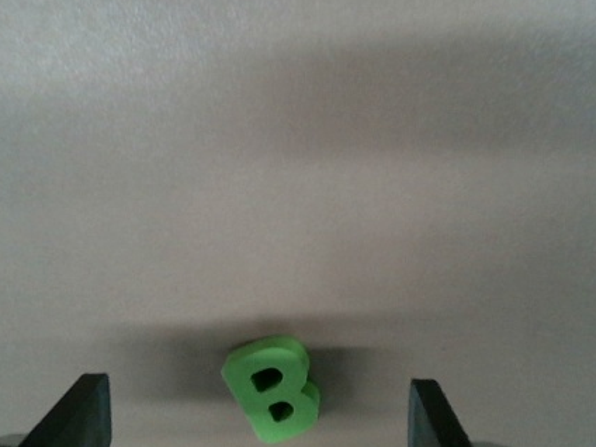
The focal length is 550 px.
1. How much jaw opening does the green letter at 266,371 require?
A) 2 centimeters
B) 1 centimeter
A
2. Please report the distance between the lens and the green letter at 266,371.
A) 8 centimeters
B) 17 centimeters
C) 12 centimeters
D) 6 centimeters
B
